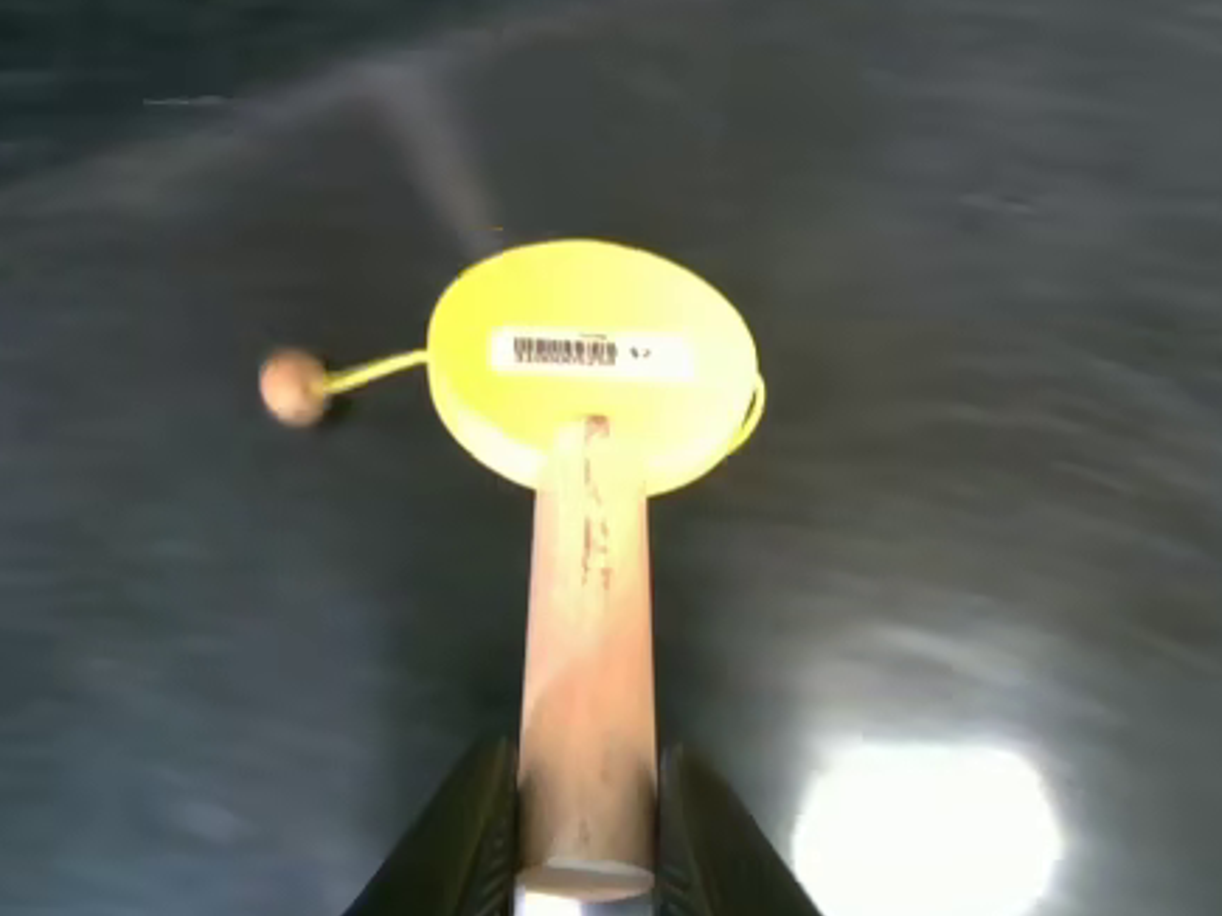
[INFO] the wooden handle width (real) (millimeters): 15
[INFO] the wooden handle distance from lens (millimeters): 107
